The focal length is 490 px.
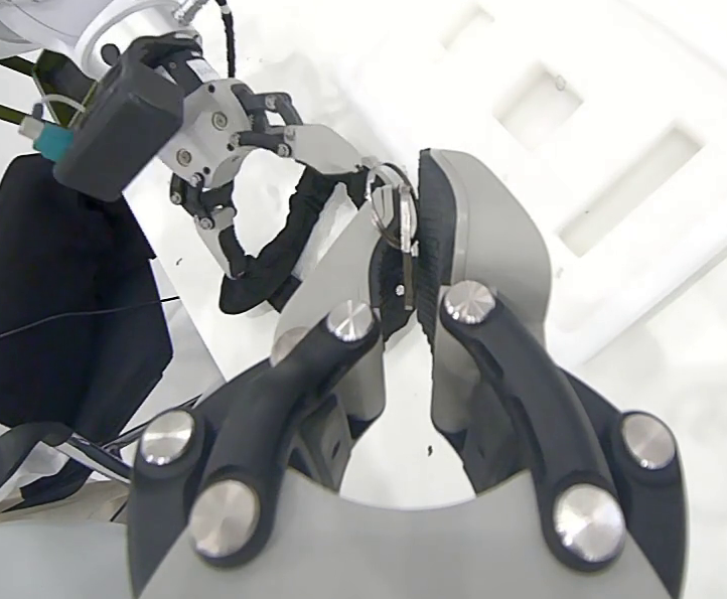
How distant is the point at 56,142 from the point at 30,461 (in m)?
0.723

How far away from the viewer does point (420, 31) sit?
0.350 m

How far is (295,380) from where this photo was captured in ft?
0.277

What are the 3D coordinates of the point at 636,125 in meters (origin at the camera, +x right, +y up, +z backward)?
(0.166, 0.103, -0.265)

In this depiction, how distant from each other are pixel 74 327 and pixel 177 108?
0.673 m

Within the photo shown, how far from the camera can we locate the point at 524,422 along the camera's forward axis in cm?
7.3

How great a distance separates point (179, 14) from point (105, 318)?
63.7cm

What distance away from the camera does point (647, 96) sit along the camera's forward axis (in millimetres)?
261

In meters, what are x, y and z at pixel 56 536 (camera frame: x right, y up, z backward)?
(-0.265, -0.201, -0.484)

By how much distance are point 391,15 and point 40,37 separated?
0.249m

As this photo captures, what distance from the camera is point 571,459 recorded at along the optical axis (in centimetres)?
6.7

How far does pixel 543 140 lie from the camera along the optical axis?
0.306 m

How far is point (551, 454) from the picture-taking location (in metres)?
0.068

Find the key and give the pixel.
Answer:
(405, 226)

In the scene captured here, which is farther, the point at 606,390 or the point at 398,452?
the point at 398,452

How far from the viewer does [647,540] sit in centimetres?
6.3

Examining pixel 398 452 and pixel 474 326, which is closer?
pixel 474 326
